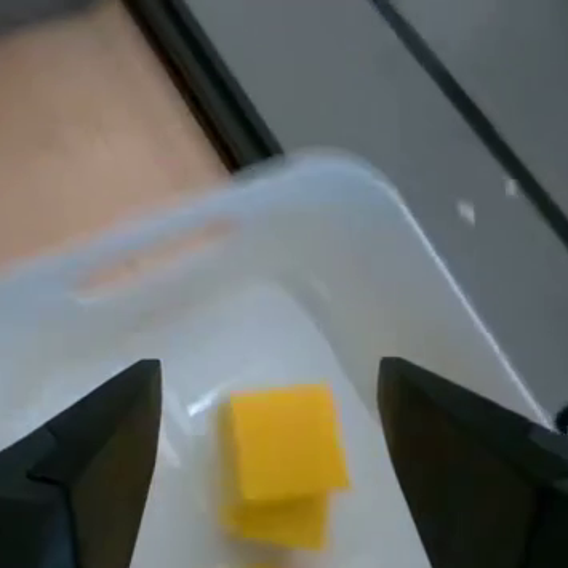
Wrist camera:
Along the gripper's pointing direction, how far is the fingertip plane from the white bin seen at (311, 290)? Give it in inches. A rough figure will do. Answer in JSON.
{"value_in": 4}
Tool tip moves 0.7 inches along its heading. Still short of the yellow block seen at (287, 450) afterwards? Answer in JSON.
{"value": true}
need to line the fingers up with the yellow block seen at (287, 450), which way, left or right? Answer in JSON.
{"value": "right"}
